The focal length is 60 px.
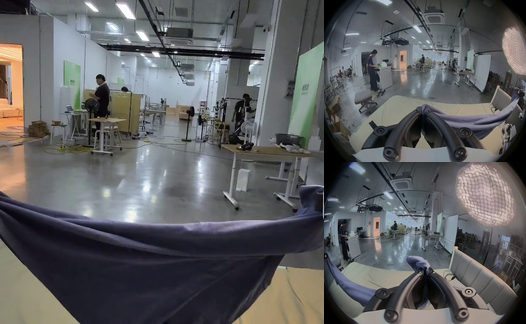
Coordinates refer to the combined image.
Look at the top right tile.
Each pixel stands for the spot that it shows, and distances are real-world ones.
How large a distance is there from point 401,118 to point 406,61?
6.991m

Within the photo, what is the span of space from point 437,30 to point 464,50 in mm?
3519

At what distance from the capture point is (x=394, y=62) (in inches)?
248.79

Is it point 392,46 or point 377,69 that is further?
point 392,46

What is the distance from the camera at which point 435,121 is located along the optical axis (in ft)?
0.204

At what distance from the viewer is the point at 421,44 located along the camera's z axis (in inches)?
265.08

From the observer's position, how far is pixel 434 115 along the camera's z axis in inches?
2.86

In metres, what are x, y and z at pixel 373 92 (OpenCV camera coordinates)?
(-1.881, 0.430, 1.632)

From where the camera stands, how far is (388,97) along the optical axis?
62.34 inches

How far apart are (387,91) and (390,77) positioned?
64.6cm

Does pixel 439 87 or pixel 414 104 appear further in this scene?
pixel 439 87

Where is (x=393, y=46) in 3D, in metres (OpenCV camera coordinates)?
(-3.620, -4.026, 5.580)

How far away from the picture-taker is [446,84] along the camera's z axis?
9.386ft

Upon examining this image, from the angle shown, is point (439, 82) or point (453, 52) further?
point (453, 52)

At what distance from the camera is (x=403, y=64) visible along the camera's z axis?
23.343 ft

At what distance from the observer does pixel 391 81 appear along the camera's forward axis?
7.465 feet

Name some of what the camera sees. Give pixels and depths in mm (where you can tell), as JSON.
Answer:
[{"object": "shirt", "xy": [466, 121]}, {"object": "grey stool", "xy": [363, 97]}, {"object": "washing machine", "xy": [385, 76], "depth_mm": 1951}]

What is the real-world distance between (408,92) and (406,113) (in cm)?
146.1
